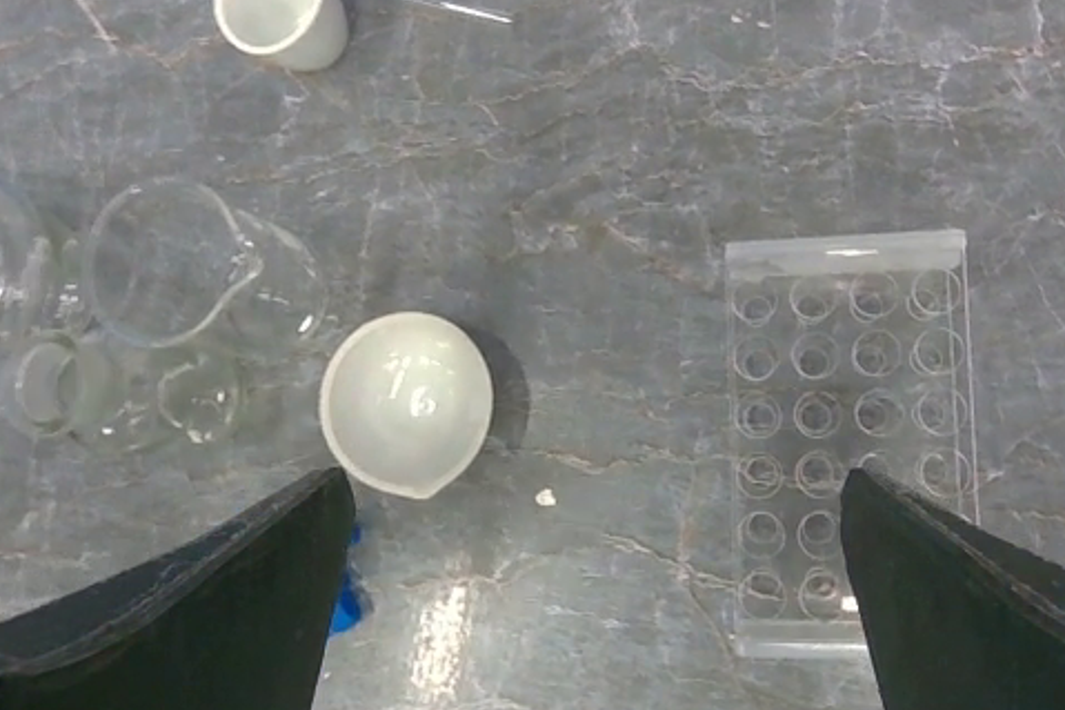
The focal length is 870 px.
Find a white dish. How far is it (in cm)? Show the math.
Pixel: (403, 403)
Edges: (367, 481), (447, 322)
Span in pixels = sqrt((447 - 367)**2 + (481 - 322)**2) = 178 px
Real span ~ 6.4 cm
Depth = focal length * real span / span in pixels = 870 * 6.4 / 178 = 31.3 cm
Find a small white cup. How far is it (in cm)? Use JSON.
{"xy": [281, 14], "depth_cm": 33.8}
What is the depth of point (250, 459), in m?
0.346
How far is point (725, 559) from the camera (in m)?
0.308
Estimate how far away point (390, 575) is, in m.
0.331
